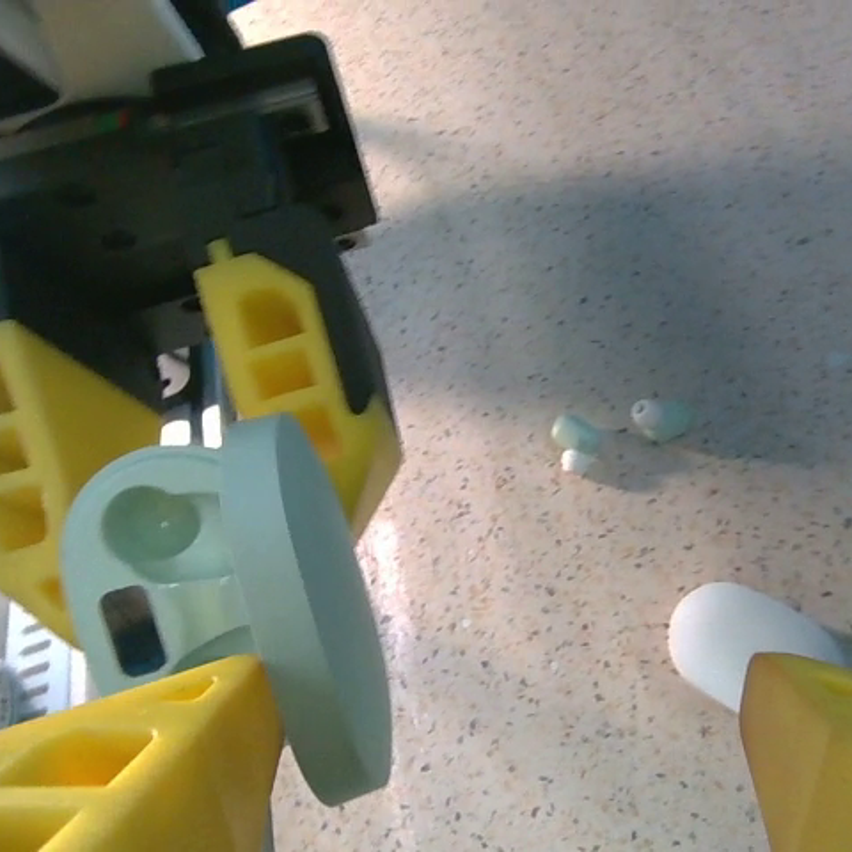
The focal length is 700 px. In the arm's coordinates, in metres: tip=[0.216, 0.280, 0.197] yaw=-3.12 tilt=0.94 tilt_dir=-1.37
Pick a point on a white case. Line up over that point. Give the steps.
White case: at (730, 639)
Where the gripper would land: (630, 743)
Error right in the picture ≈ 0.038 m
Error up in the picture ≈ 0.031 m
Picture right, in the arm's axes = (cos(yaw), sin(yaw)) = (cos(-3.12), sin(-3.12)) = (-1.000, -0.022)
Picture up, in the arm's axes = (-sin(yaw), cos(yaw)) = (0.022, -1.000)
Move = error right · picture right + error up · picture up = 0.038 · (-1.000, -0.022) + 0.031 · (0.022, -1.000) = (-0.037, -0.032) m
Target = tip + move = (0.216, 0.280) + (-0.037, -0.032) = (0.179, 0.248) m
Length of the move = √((-0.037)² + (-0.032)²) = 0.049 m
Already lined up (within 0.02 m)? 0.049 ≥ 0.02, so no
